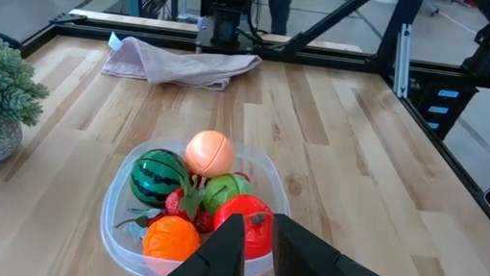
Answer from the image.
Q: After spinning the image half a turn, is the striped green ball at (158, 175) on the left-hand side?
Options: no | yes
A: no
Q: In top-left-origin pixel coordinates, is the y of the orange ball at (172, 237) minus the y of the plain green ball at (228, 188) positive or negative?
Options: negative | positive
A: positive
